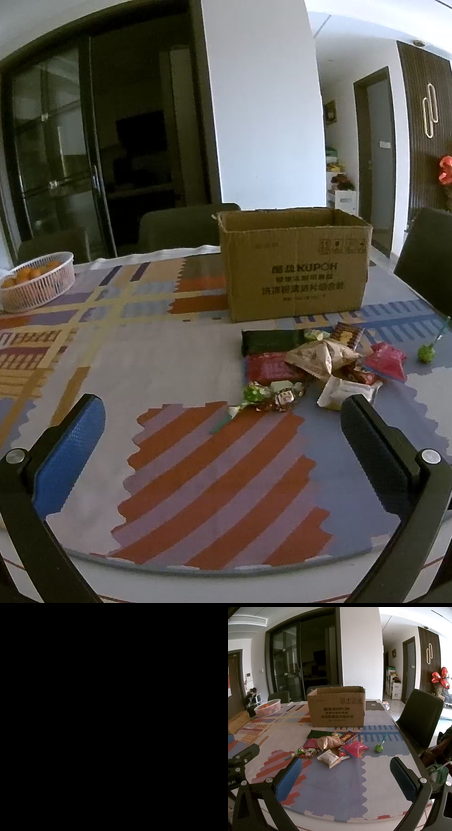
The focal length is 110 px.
**In the actual world, the spot at (x=406, y=754) is how far from the box at pixel (x=336, y=708)?**
Approximately 31 centimetres.

**Depth of the box at pixel (x=336, y=708) from the viewer?**
Its depth is about 42 centimetres.

**Are the camera and the spot at (x=380, y=749) separated by more than 20 centimetres? Return a boolean.**
true

**Is the distance from the camera to the spot at (x=273, y=690) smaller than the distance from the camera to the spot at (x=338, y=669)? Return a boolean.**
false

